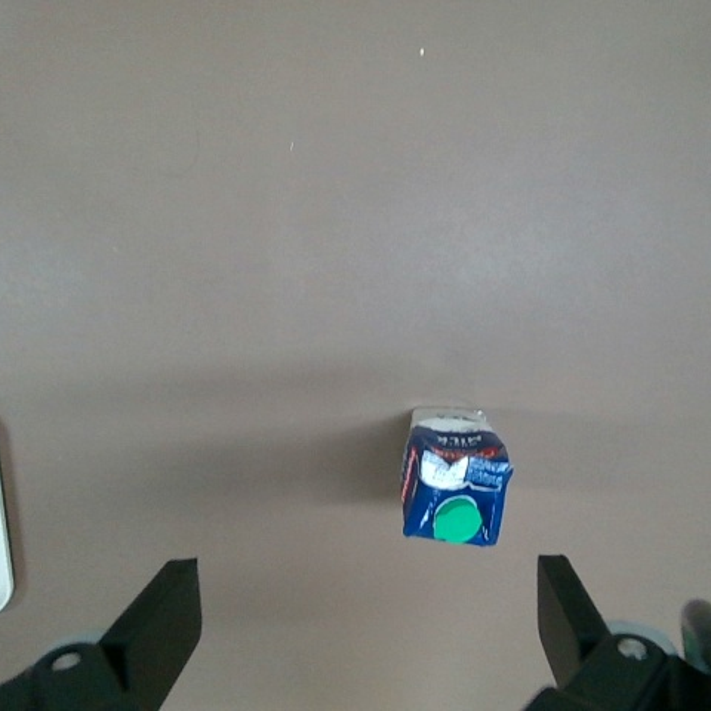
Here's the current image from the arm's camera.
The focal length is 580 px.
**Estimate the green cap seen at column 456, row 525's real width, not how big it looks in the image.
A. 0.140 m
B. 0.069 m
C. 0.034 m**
C.

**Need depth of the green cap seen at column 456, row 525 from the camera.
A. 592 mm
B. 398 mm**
B.

